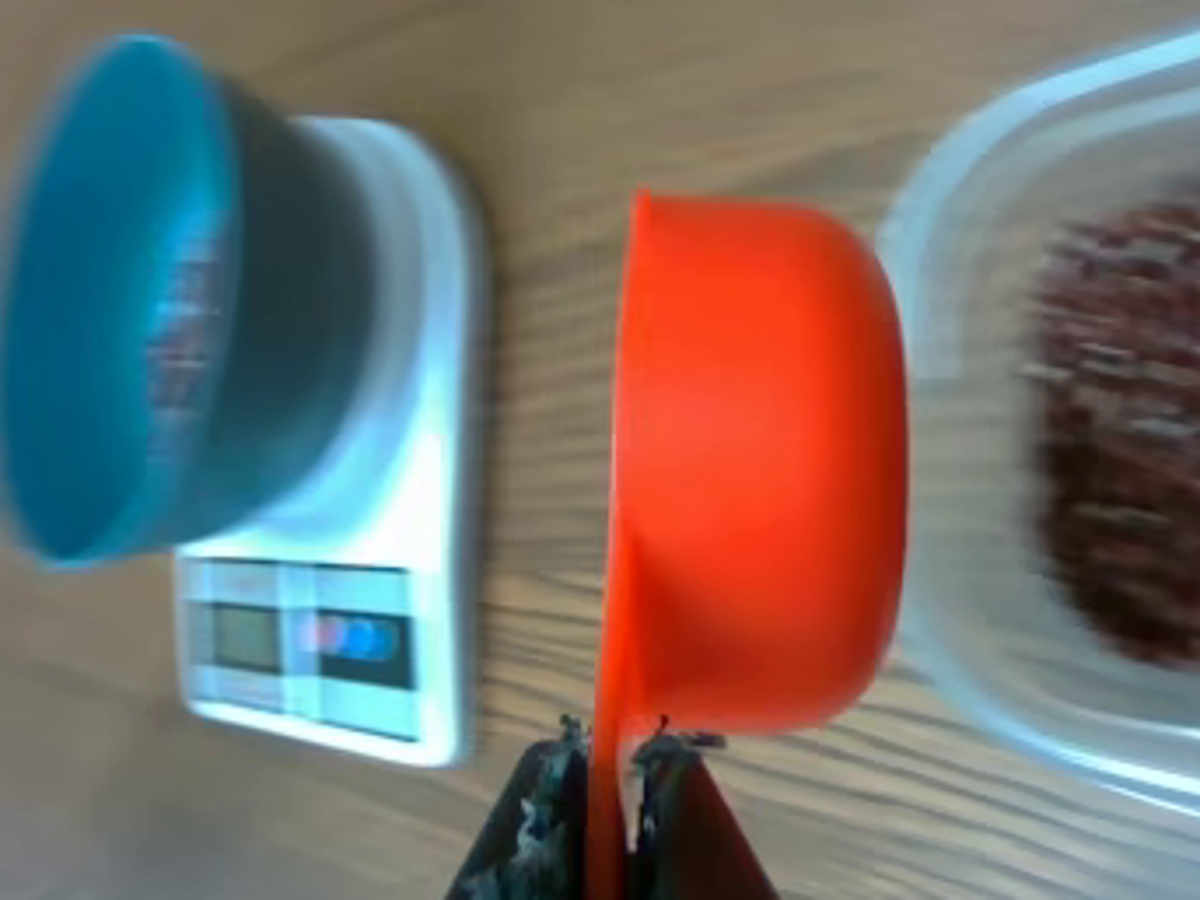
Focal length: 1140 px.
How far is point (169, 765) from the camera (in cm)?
48.4
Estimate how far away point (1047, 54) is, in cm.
26.7
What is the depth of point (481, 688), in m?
0.365
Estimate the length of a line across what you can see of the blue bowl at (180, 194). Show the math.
True span ≈ 13.5 cm
Edges: (135, 553), (224, 81)
Apparent span = √((224 − 135)² + (553 − 81)²) = 480 px
